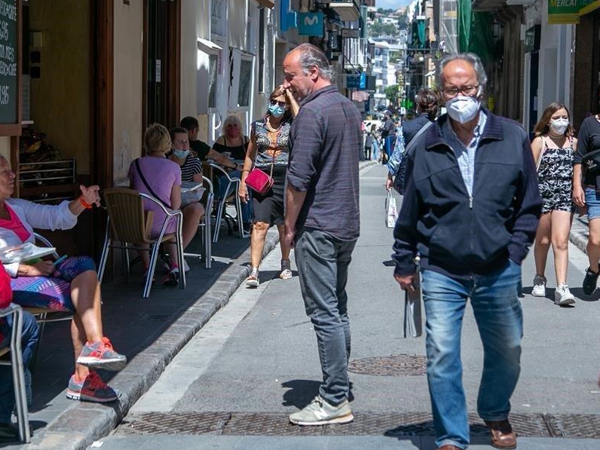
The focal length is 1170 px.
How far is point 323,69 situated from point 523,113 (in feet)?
79.7

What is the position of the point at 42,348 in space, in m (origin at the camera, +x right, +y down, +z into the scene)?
(-1.71, 0.82, 7.71)

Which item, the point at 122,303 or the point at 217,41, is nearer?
the point at 122,303

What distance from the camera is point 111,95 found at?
1074 centimetres

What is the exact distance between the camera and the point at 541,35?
26.9 m

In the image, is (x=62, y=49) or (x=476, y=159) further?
(x=62, y=49)

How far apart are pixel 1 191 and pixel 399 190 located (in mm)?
3873

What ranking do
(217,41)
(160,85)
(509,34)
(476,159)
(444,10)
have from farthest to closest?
(444,10) → (509,34) → (217,41) → (160,85) → (476,159)

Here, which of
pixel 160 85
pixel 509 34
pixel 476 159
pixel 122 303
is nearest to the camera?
pixel 476 159

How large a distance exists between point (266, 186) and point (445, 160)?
3.22 m

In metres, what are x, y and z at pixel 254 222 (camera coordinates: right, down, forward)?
(-0.42, -0.02, 10.88)

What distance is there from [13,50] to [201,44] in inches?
300

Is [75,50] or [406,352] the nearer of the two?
[406,352]

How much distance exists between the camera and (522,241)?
5.15 m

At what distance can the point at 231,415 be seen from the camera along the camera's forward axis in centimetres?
631

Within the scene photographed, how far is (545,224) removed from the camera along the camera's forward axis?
33.2ft

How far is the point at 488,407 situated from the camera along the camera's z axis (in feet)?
17.9

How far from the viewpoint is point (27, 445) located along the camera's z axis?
5479 millimetres

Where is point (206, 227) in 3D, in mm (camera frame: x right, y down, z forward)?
(-910, 22, 11320)

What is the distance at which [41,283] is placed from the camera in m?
6.16

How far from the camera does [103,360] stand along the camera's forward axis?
6.10 metres

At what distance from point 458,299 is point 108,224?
17.8 feet

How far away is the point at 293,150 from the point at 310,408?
1337 mm
